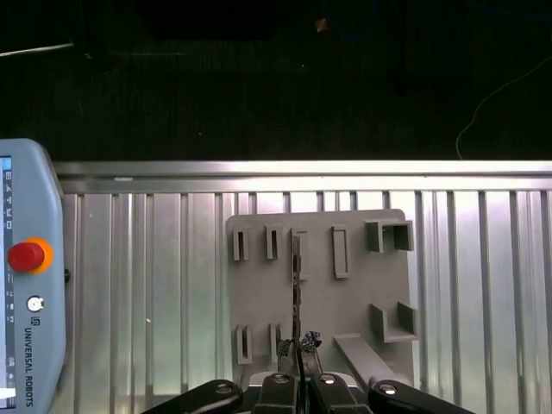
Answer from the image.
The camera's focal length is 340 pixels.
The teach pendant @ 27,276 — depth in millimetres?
Roughly 346 mm from the viewpoint.
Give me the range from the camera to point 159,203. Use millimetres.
It's roughly 393 mm from the lens.
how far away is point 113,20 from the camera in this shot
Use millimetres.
About 1165 mm.
